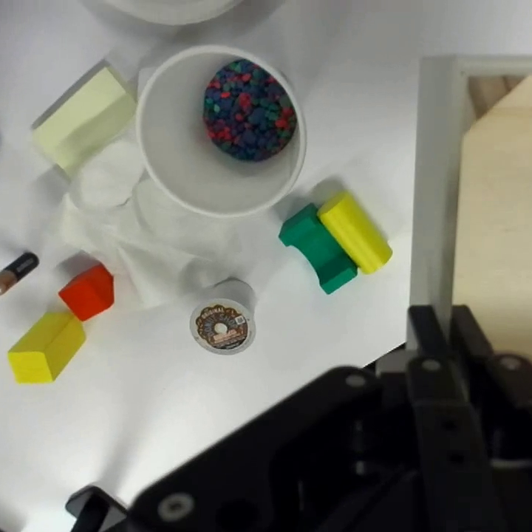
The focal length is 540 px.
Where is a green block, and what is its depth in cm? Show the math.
Pixel: (305, 235)
Opposite edges: (293, 216), (341, 286)
Size in pixels = √((341 − 293)² + (286 − 216)²) = 85 px
Physical size ≈ 6.4 cm
Distance = focal length × physical size / size in pixels = 540 × 6.4 / 85 = 40.7 cm
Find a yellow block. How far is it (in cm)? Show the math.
Pixel: (49, 344)
Opposite edges: (28, 331), (64, 366)
Size in pixels = √((64 − 28)² + (366 − 331)²) = 50 px
Physical size ≈ 3.8 cm
Distance = focal length × physical size / size in pixels = 540 × 3.8 / 50 = 41.0 cm
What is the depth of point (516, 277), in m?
0.224
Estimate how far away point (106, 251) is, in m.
0.417
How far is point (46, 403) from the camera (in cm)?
49.7
